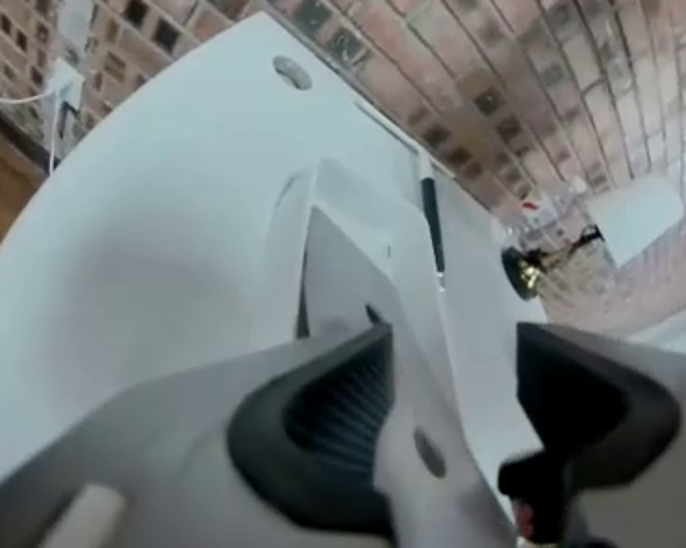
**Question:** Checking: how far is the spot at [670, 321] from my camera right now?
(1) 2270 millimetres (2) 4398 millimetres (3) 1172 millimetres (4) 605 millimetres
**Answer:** (3)

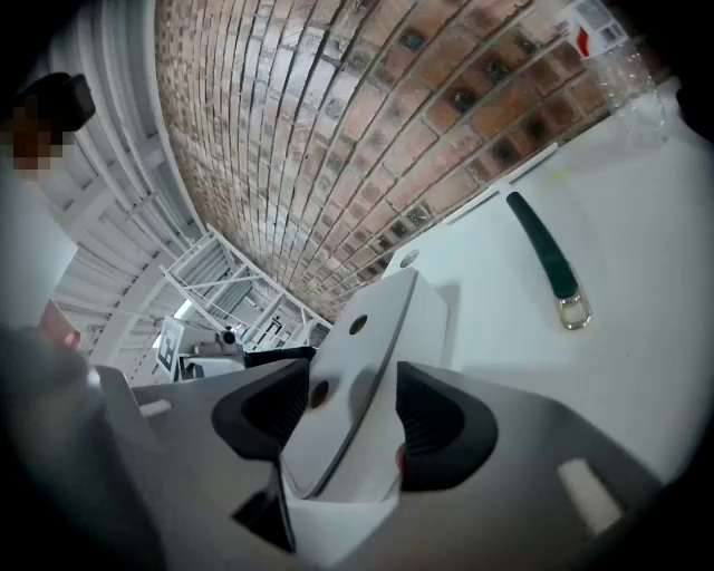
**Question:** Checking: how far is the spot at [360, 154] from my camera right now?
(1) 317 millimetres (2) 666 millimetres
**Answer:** (1)

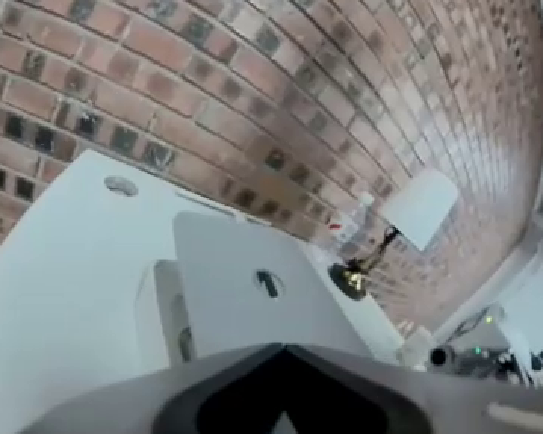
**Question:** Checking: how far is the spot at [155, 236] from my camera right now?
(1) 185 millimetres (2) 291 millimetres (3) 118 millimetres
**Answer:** (2)

